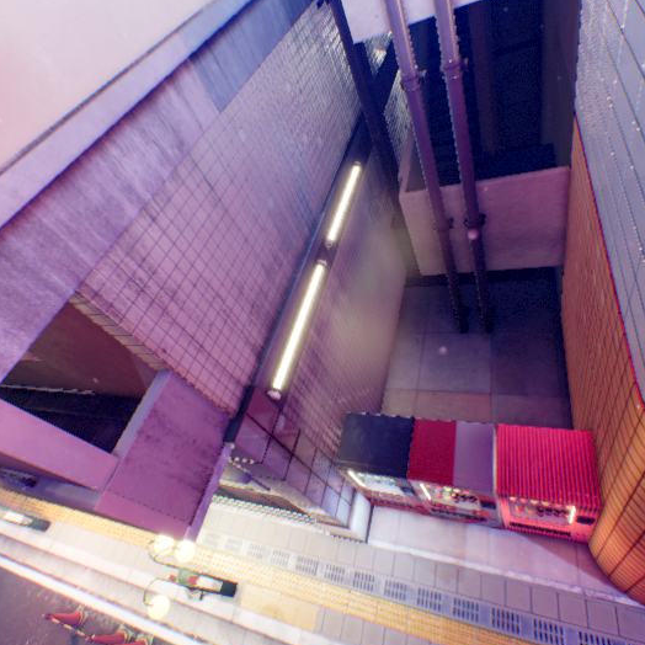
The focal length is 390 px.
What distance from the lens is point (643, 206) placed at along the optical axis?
8.20 feet

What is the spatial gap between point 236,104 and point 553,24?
6.57 meters

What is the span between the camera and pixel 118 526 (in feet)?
30.8

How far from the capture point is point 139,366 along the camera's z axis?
4.20 meters

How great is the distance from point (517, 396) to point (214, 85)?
727 cm

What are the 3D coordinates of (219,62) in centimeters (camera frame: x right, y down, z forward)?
(-109, -278, 413)

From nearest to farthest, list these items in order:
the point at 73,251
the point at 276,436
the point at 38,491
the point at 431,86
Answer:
1. the point at 73,251
2. the point at 38,491
3. the point at 276,436
4. the point at 431,86

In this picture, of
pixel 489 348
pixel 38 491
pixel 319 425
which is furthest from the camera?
pixel 489 348

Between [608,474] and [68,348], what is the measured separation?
19.2 feet

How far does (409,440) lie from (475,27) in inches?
286

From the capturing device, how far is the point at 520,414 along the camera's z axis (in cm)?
745

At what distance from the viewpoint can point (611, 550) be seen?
4882 mm

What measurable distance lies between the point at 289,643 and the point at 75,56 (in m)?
8.47

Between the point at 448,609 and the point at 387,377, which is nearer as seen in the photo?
the point at 448,609

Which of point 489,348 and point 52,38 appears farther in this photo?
point 489,348

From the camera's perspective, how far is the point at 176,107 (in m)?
3.60

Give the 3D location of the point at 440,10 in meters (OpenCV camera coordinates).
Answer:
(1.34, -3.55, 4.33)

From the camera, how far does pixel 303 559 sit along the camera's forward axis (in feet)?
24.3

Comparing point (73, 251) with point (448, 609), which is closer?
point (73, 251)

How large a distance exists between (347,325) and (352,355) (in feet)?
1.90

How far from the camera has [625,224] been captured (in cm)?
292

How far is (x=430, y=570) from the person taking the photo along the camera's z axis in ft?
21.5

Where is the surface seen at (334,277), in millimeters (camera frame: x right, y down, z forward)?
(202, -764, 6627)
